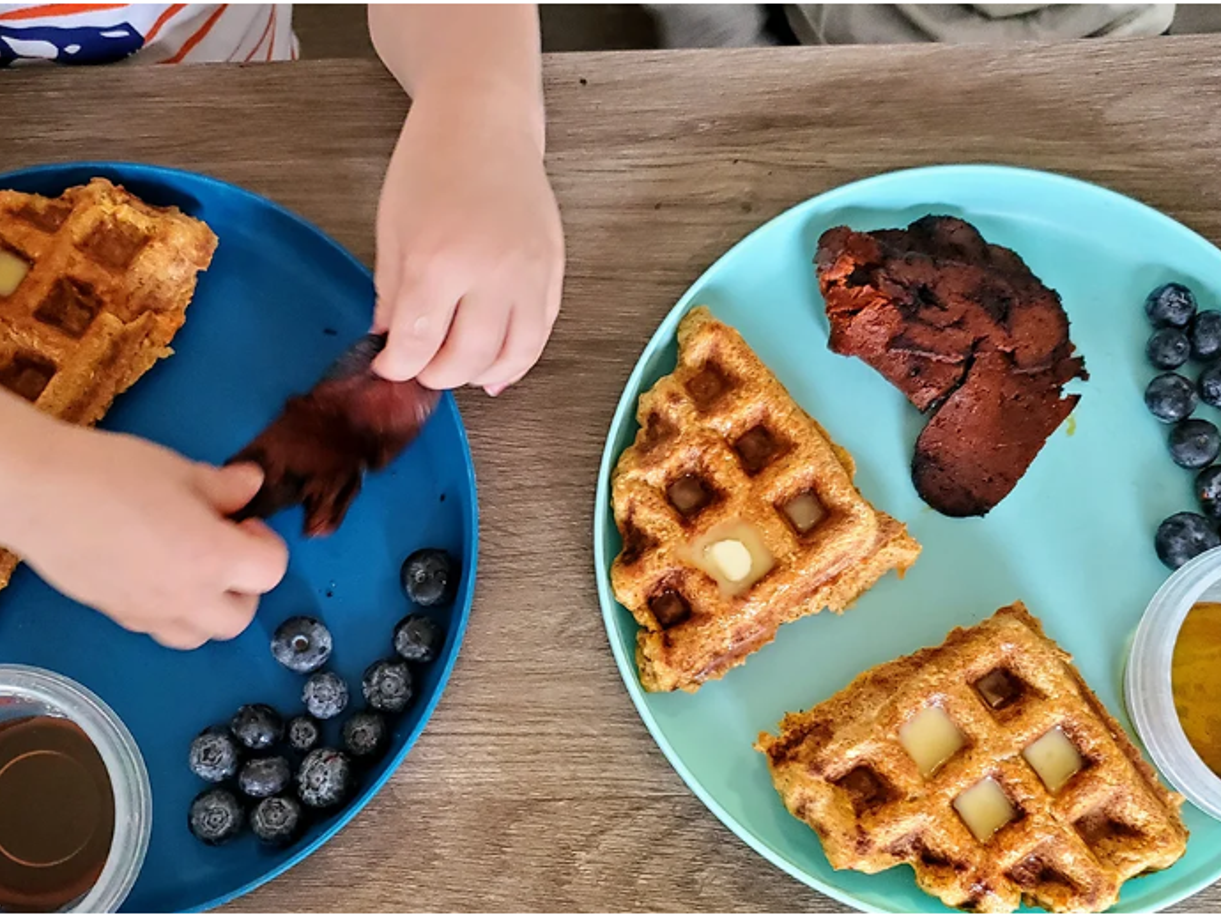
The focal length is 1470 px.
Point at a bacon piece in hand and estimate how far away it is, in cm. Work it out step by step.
Pixel: (335, 439)
Edges: (236, 519), (416, 383)
Size in the image = sqrt((416 - 236)^2 + (519 - 383)^2) = 226 px
True size ≈ 5.5 cm
Distance from the camera = focal length * true size / size in the image = 1470 * 5.5 / 226 = 35.8 cm
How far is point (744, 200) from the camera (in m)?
0.42
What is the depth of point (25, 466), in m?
0.34
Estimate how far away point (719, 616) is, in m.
0.39
